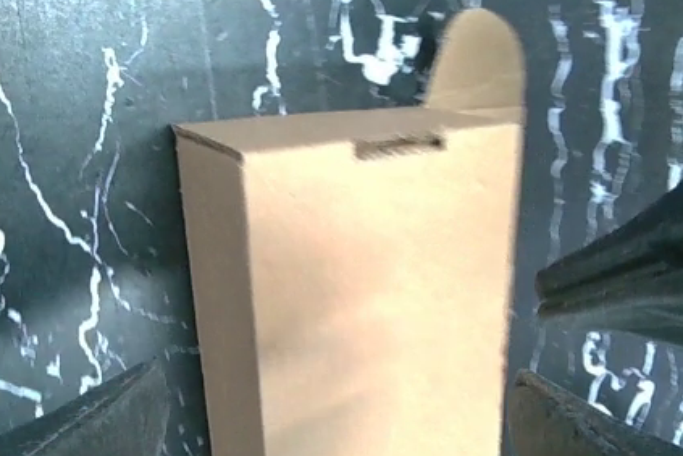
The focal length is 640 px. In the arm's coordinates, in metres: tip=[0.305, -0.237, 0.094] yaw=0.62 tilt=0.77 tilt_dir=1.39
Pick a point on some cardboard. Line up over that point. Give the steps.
Cardboard: at (351, 235)
Where the gripper would land: (283, 344)
Error right in the image: about 0.021 m
Error up in the image: about 0.027 m
Image right, in the arm's axes = (cos(yaw), sin(yaw)) = (cos(0.62), sin(0.62)) = (0.814, 0.581)
Image up, in the arm's axes = (-sin(yaw), cos(yaw)) = (-0.581, 0.814)
Move = error right * image right + error up * image up = 0.021 * (0.814, 0.581) + 0.027 * (-0.581, 0.814) = (0.001, 0.034) m
Goal = tip + move = (0.305, -0.237) + (0.001, 0.034) = (0.306, -0.203) m
Distance to move = sqrt(0.001^2 + 0.034^2) = 0.034 m
Lined up to begin with (within 0.02 m)? 0.034 >= 0.02, so no
